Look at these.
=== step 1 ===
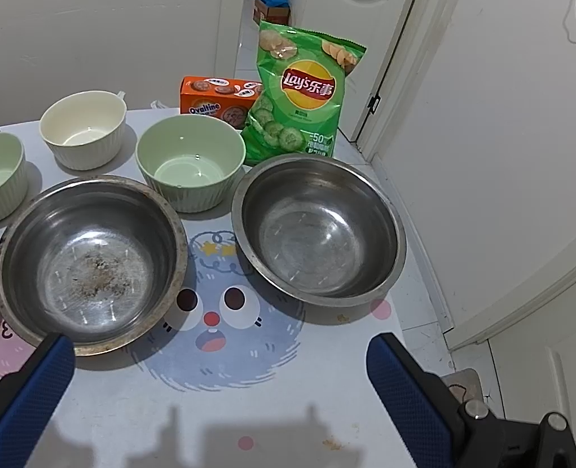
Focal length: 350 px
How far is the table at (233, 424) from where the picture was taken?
26.1 cm
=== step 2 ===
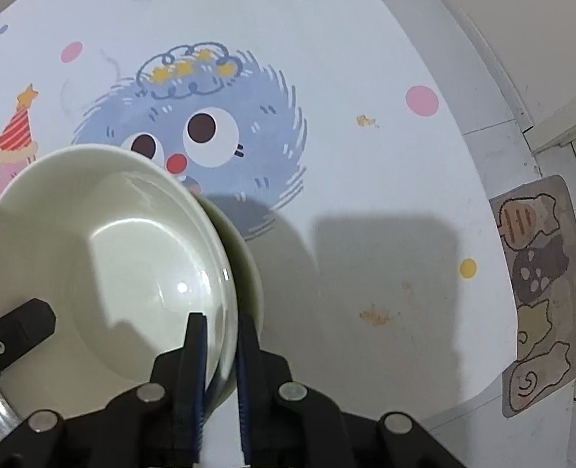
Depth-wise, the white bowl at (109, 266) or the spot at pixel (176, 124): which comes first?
the white bowl at (109, 266)
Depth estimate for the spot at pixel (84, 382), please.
12.8 cm
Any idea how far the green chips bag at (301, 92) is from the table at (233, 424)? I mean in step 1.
35.6 cm
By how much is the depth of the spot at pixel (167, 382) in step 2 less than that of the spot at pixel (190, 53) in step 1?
85.5 cm
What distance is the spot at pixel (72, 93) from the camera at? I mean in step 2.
23.7 cm
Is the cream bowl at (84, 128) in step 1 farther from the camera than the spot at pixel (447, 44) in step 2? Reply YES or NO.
NO
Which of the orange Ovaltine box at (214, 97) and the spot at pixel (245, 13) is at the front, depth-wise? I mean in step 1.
the orange Ovaltine box at (214, 97)
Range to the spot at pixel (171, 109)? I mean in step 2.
22.9 cm
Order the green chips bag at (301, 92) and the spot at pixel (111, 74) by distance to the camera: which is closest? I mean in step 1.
the green chips bag at (301, 92)
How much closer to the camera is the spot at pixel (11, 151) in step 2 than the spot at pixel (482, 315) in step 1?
77.7 cm
